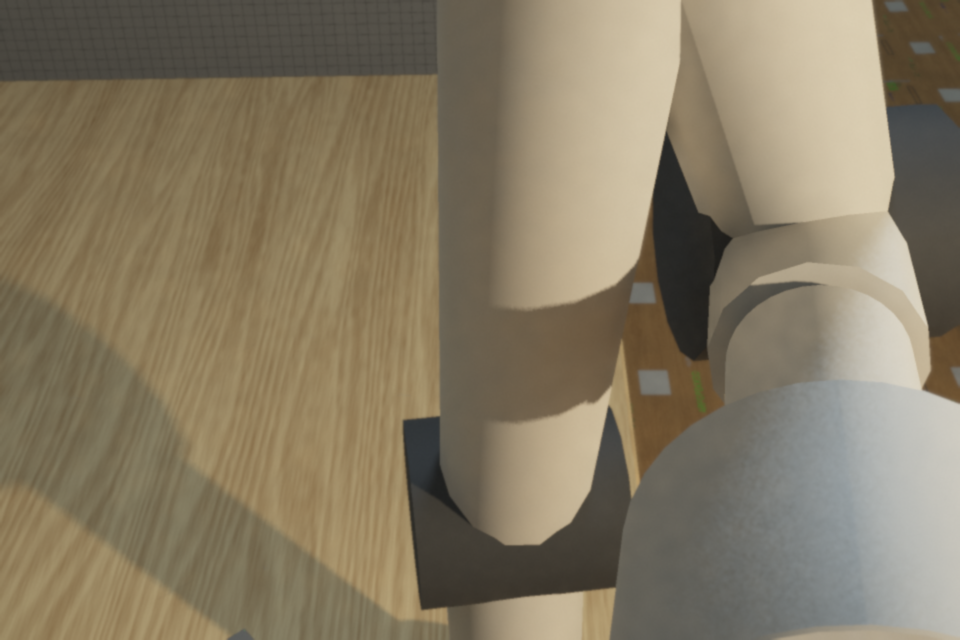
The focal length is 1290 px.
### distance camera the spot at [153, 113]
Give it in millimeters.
1052

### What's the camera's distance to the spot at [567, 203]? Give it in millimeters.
272

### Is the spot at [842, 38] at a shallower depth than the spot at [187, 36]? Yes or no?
yes

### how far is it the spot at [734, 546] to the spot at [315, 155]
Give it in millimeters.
830

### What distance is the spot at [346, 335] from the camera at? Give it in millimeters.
799

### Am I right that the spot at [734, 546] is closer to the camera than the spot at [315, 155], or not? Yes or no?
yes

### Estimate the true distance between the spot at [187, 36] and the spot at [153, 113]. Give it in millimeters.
78

